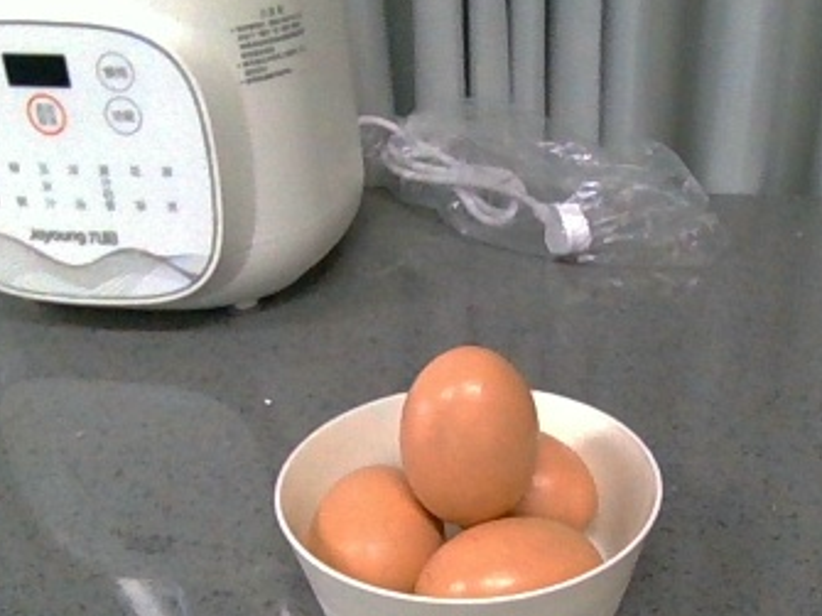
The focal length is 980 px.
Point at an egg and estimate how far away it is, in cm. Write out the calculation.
Position in the image: (469, 415)
Edges: (468, 347), (468, 526)
Apparent span = 526 - 347 = 179 px
Physical span ≈ 5.4 cm
Depth = focal length · physical span / apparent span = 980 · 5.4 / 179 = 29.6 cm
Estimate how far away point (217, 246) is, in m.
0.47
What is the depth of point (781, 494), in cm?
38.1
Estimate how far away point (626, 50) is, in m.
0.67
